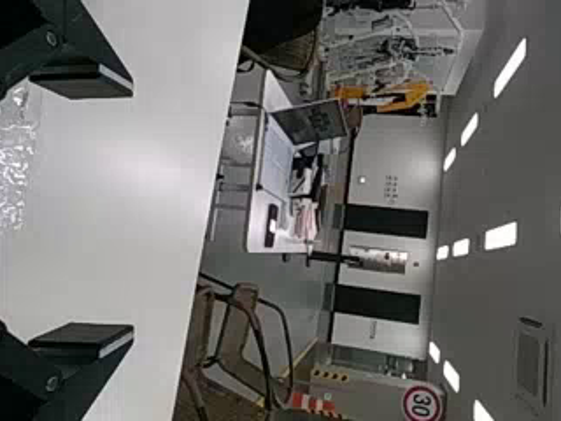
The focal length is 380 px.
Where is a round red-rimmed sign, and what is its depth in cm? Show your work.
Location: (421, 400)
Endpoints: (404, 403), (440, 403)
Span in pixels = 440 − 404 = 36 px
Real span ≈ 41.3 cm
Distance from the camera = focal length × real span / span in pixels = 380 × 41.3 / 36 = 435.9 cm
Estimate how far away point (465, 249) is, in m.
6.70
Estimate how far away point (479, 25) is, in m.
6.44
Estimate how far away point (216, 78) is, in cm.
62.1
